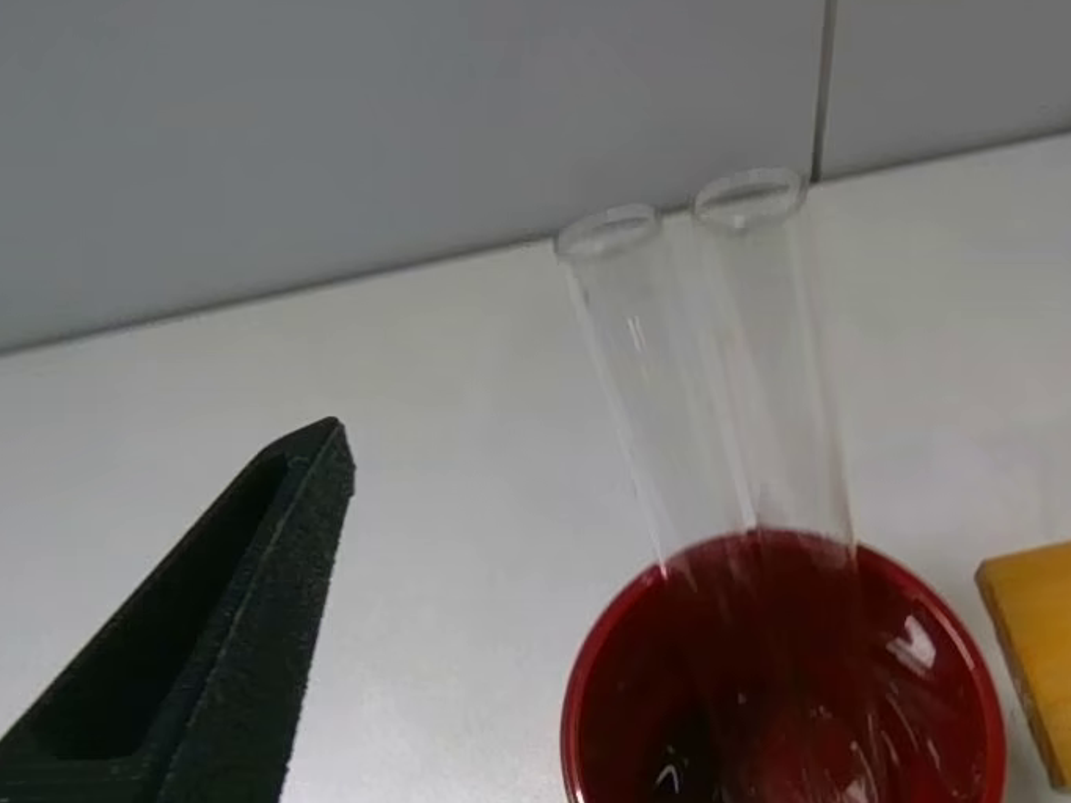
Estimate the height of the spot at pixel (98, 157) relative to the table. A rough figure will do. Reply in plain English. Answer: The spot at pixel (98, 157) is 0.08 m above the table.
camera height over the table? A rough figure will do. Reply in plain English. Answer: The camera is 0.28 m above the table.
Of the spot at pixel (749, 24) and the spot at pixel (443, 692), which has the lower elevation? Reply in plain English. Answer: The one that's lower is the spot at pixel (443, 692).
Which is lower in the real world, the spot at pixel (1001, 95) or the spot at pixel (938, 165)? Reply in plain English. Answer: Of the spot at pixel (1001, 95) and the spot at pixel (938, 165), the spot at pixel (938, 165) is lower.
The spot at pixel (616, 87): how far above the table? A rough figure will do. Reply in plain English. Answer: The spot at pixel (616, 87) is 0.06 m above the table.
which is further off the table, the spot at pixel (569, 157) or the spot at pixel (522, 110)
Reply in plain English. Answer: Of the spot at pixel (569, 157) and the spot at pixel (522, 110), the spot at pixel (522, 110) is higher.
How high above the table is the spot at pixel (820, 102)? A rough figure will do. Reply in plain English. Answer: The spot at pixel (820, 102) is 0.04 m above the table.
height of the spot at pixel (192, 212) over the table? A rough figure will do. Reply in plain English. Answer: Measured up from the table, the spot at pixel (192, 212) is at 0.05 m.
